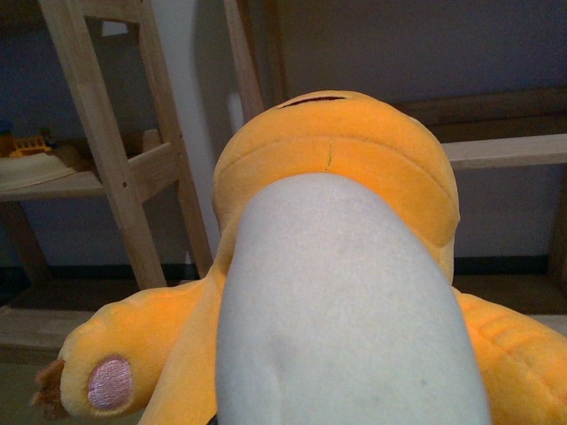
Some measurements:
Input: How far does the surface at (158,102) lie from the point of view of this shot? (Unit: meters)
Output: around 0.738 m
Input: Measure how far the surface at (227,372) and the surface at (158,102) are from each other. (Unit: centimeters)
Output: around 76.0 cm
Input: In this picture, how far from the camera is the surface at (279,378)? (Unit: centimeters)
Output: around 6.7 cm
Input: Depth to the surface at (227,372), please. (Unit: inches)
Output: around 3.0 in
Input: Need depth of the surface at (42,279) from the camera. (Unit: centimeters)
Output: around 109.1 cm
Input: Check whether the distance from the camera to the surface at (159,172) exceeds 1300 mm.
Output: no
